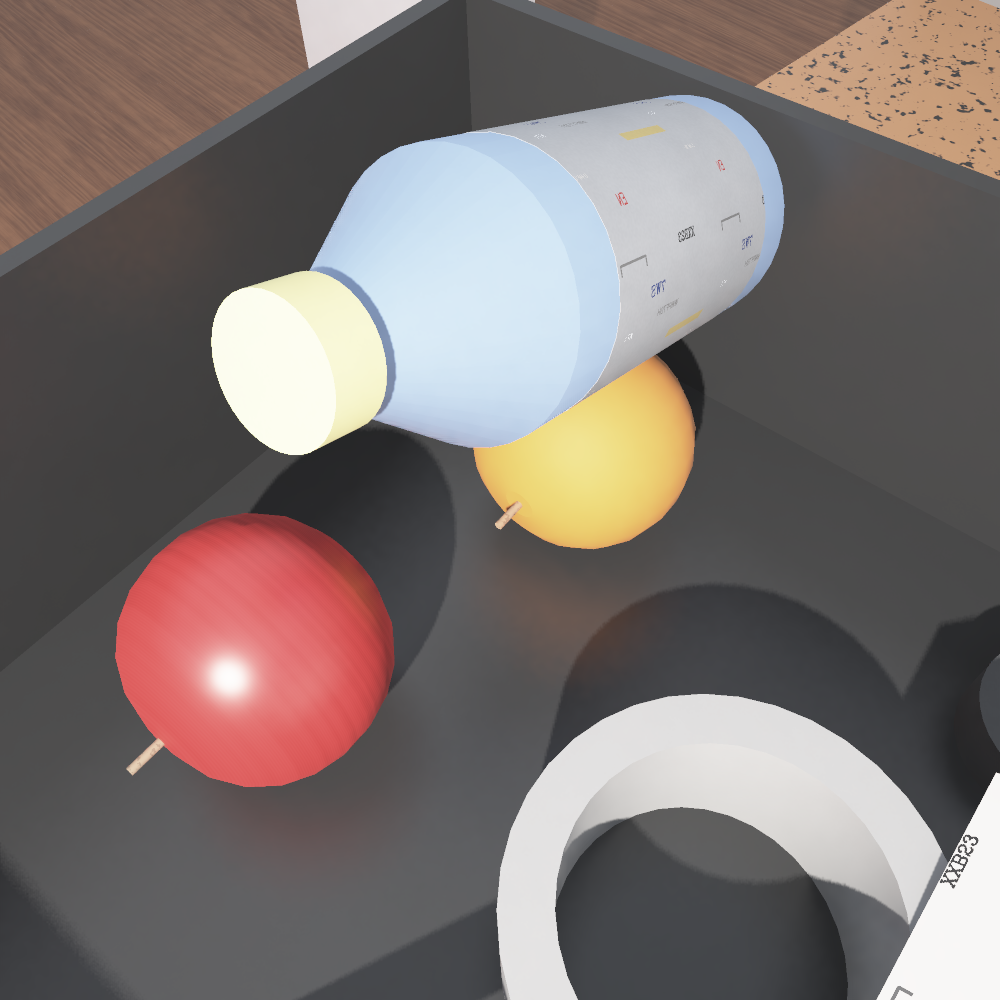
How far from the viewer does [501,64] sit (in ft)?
1.030

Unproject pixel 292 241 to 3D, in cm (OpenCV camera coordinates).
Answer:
(-6.6, -8.2, 29.9)

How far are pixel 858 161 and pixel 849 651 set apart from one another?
0.473 ft

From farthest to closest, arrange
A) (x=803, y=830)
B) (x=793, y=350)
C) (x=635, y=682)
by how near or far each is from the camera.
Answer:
(x=793, y=350) > (x=635, y=682) > (x=803, y=830)

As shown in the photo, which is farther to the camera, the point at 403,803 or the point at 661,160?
the point at 403,803

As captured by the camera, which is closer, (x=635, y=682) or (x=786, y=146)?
(x=786, y=146)

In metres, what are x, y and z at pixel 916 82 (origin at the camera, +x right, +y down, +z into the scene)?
(0.213, -0.213, 0.482)

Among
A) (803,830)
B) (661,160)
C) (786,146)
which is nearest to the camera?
(661,160)

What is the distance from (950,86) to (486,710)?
0.409 metres

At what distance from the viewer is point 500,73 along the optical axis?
0.317m

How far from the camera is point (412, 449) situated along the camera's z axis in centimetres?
34.3

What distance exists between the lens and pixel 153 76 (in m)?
2.171

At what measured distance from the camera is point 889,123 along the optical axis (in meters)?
0.462

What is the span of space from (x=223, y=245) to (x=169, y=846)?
172 millimetres

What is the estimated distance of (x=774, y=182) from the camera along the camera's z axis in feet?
0.851

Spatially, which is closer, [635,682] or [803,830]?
[803,830]

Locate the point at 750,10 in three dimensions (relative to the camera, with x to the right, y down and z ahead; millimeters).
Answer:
(610, -1193, 2300)

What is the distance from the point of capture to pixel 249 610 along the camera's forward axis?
0.732ft

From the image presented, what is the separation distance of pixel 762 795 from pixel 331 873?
117mm

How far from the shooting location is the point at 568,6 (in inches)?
91.55

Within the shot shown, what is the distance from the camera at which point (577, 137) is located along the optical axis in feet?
0.669

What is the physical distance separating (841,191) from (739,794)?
6.62 inches

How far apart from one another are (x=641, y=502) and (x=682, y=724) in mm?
70
